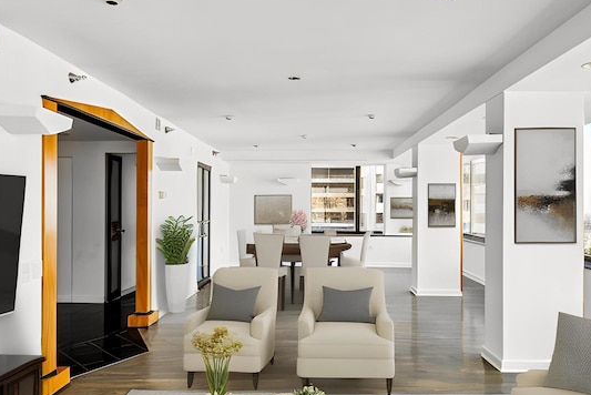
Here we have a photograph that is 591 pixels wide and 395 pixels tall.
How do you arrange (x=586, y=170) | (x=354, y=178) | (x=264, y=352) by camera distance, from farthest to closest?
(x=354, y=178) → (x=586, y=170) → (x=264, y=352)

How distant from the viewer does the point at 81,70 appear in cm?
473

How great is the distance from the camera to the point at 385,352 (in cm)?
388

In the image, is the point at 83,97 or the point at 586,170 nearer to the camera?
the point at 83,97

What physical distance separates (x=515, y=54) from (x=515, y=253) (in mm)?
1700

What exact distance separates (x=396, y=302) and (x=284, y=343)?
280 cm

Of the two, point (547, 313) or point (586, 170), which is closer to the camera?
point (547, 313)

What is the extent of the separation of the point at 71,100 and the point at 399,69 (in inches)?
115

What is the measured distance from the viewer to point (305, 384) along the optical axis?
13.3ft

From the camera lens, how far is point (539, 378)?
3.01 metres

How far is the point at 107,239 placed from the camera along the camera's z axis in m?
7.81

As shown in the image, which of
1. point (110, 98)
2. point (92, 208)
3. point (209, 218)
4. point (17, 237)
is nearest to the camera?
point (17, 237)

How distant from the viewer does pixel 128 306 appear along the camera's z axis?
7.51 m

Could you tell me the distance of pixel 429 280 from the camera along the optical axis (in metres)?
8.33

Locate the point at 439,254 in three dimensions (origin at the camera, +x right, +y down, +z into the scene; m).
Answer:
(2.39, 0.95, 8.34)

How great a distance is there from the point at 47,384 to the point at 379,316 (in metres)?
2.65

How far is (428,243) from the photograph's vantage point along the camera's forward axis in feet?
27.3

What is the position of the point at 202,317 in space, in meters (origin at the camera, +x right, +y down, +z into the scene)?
(-0.82, 1.06, 4.47)

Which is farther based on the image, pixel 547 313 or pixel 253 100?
pixel 253 100

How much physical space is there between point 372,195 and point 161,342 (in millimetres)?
7534

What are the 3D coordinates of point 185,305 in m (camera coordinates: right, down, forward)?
(-1.60, 1.58, 7.42)

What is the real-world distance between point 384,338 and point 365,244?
449cm

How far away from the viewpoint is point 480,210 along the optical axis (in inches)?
409
